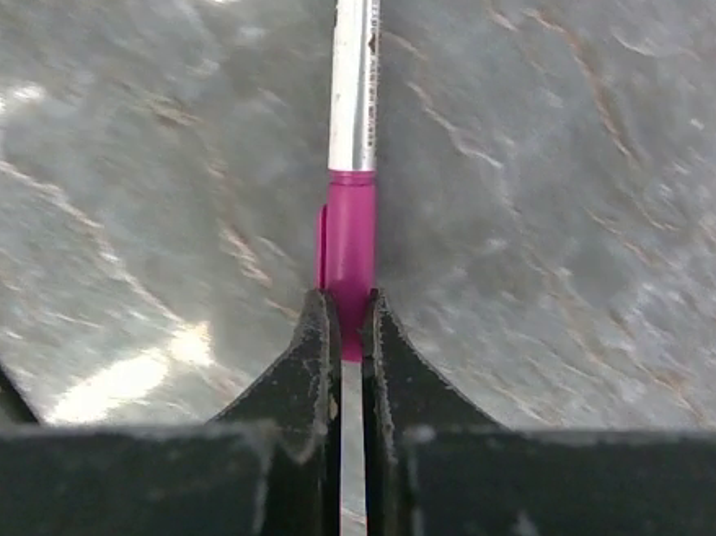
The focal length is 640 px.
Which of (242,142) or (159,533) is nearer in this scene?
(159,533)

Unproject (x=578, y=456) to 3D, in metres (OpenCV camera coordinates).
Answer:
(0.011, 0.010, 0.034)

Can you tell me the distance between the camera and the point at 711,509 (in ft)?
0.104

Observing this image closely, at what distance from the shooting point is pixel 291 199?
0.151 metres

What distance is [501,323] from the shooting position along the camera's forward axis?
0.546 ft

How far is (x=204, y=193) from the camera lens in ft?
0.488

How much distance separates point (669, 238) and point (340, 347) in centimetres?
9.2

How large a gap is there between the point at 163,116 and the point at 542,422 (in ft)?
0.413

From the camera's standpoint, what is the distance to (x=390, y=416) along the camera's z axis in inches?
3.23

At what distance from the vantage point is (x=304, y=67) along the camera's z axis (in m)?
0.143

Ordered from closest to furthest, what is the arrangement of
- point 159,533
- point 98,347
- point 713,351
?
point 159,533 → point 98,347 → point 713,351

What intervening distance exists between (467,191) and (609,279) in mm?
46

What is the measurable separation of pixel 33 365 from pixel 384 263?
89 millimetres

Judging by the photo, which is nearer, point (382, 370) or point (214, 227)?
point (382, 370)

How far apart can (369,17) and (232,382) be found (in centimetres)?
9.3

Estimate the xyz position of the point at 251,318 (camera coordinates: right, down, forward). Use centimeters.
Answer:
(-2.6, 1.2, 15.8)

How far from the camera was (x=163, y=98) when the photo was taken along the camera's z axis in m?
0.142

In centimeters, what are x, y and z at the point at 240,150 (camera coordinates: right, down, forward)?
(-2.7, -2.7, 14.7)

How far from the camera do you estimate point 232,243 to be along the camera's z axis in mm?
153

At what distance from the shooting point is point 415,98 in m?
0.148

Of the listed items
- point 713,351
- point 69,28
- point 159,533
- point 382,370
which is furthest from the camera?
point 713,351

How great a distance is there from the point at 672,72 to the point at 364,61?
7.9cm

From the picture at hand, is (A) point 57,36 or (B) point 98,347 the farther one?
(B) point 98,347
